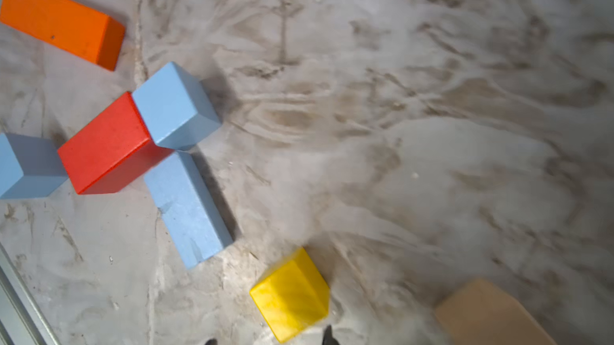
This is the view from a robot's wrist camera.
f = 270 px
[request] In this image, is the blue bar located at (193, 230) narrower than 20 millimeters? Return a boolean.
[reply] False
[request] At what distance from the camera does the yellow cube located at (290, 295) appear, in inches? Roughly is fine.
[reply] 5 inches.
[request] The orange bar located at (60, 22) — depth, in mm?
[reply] 170 millimeters.
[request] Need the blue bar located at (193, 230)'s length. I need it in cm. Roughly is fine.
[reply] 6 centimeters.
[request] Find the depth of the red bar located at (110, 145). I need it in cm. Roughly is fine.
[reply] 15 centimeters.
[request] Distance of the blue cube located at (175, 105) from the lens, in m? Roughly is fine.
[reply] 0.14 meters.
